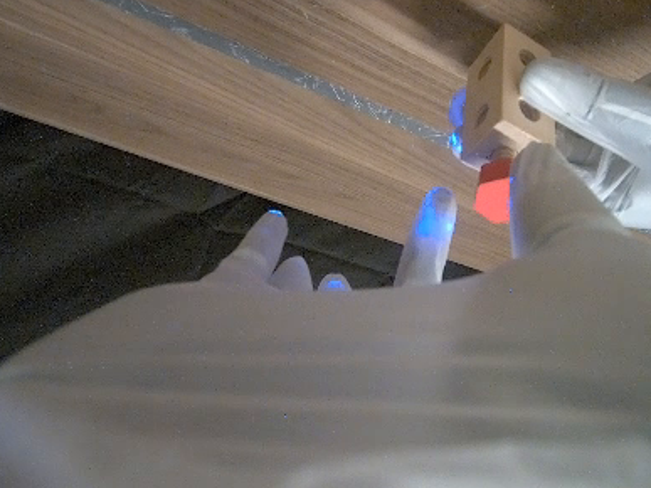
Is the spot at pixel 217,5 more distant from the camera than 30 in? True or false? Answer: false
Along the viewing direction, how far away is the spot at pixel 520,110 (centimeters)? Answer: 15.9 cm
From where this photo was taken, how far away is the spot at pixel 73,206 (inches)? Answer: 20.5 in
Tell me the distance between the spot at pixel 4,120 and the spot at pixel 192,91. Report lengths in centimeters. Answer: 29.0 cm
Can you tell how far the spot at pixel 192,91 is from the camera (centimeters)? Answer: 40.3 cm
